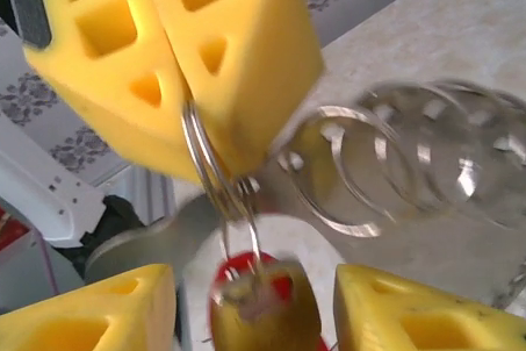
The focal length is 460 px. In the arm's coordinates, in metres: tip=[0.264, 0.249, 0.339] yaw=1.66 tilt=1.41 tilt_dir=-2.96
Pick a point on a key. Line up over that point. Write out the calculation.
Key: pixel (250, 281)
Where the gripper would land: (255, 286)
Error right in the image ~ 0.002 m
Error up in the image ~ -0.003 m
Image right, in the arm's axes = (cos(yaw), sin(yaw)) = (cos(1.66), sin(1.66)) = (-0.089, 0.996)
Image up, in the arm's axes = (-sin(yaw), cos(yaw)) = (-0.996, -0.089)
Move = error right * image right + error up * image up = 0.002 * (-0.089, 0.996) + (-0.003) * (-0.996, -0.089) = (0.003, 0.002) m
New position = tip + move = (0.264, 0.249) + (0.003, 0.002) = (0.267, 0.251) m
Distance to move = sqrt(0.003**2 + 0.002**2) = 0.004 m
Lined up before the move (within 0.02 m)? 0.004 < 0.02, so yes
